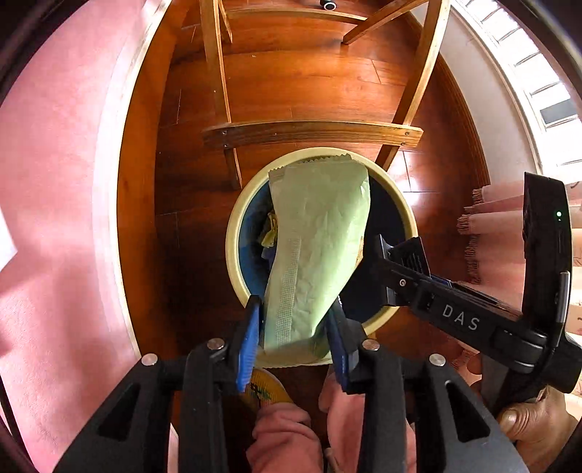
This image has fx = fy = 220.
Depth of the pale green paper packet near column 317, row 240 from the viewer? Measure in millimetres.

102 millimetres

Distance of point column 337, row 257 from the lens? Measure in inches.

3.9 inches

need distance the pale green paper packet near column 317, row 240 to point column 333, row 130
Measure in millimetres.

307 millimetres

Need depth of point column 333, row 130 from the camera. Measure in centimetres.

33.5 centimetres

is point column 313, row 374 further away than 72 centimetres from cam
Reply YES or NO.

NO

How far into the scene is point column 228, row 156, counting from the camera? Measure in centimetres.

37.5 centimetres

